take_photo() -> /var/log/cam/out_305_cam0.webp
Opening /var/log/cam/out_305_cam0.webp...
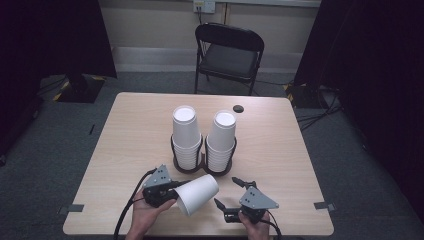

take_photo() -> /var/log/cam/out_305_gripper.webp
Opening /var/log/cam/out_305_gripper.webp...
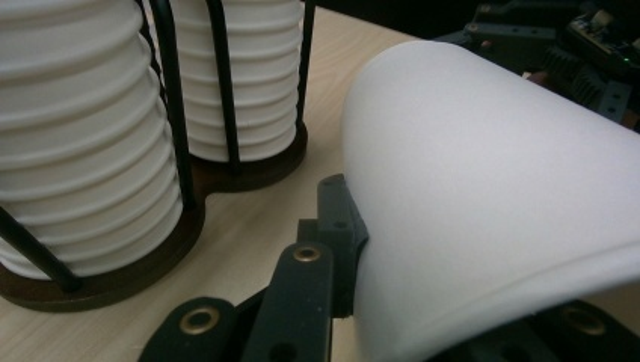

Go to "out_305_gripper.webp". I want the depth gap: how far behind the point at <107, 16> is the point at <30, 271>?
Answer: 4.4 cm
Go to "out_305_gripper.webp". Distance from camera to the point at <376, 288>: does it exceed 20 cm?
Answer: No
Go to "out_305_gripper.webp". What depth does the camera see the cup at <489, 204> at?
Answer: 6.0 cm
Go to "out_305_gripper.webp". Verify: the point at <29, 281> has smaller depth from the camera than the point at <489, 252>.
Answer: No
